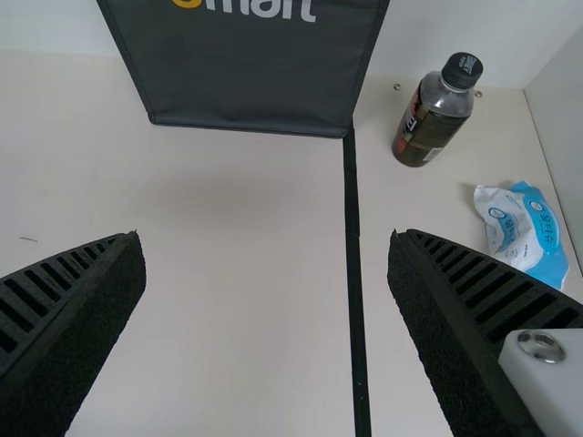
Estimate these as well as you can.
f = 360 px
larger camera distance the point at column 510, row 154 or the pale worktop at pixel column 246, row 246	The point at column 510, row 154
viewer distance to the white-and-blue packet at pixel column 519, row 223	43.4 centimetres
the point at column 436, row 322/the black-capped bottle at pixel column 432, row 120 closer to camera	The point at column 436, row 322
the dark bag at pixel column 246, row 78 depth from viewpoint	44.8 centimetres
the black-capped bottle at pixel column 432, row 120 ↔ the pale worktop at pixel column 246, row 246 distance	27.6 centimetres
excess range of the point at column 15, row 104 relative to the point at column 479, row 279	43.9 centimetres
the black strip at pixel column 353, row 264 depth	45.7 centimetres
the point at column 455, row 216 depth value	49.8 centimetres
